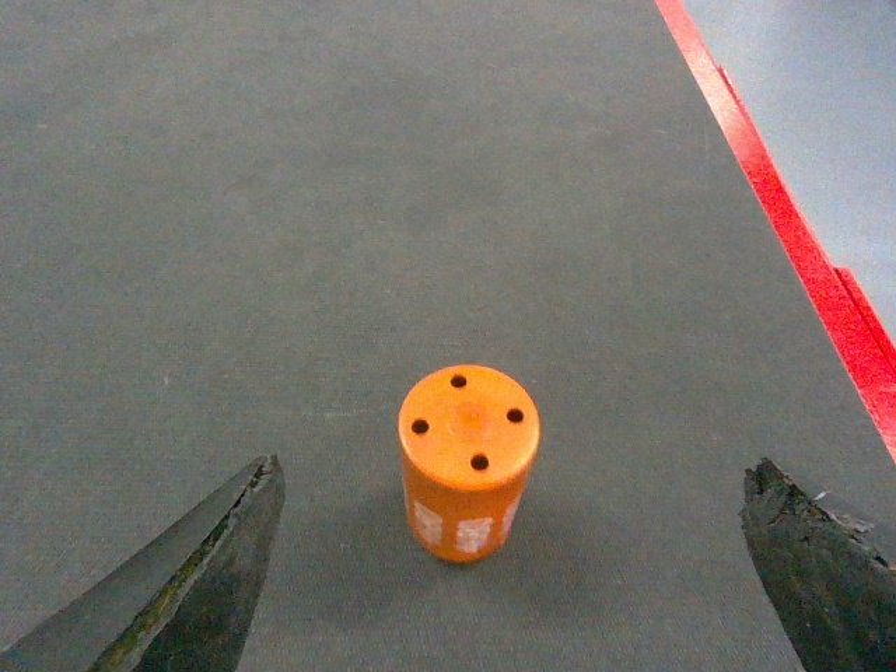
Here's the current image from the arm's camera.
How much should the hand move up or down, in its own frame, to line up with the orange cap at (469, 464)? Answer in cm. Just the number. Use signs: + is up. -4.5
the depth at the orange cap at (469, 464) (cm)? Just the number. 17.0
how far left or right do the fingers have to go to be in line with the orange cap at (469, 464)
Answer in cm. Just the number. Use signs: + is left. 0.6
